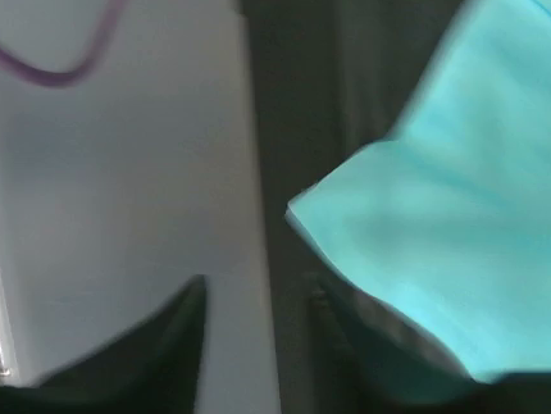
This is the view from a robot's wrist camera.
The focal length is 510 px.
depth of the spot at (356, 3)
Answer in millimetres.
~226 mm.
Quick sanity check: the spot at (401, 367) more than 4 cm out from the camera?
Yep.
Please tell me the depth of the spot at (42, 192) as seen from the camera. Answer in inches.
~17.0 in.
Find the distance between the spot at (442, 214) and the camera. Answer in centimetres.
~21.7 cm.
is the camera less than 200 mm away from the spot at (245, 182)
Nope.
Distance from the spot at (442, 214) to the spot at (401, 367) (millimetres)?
~148 mm.
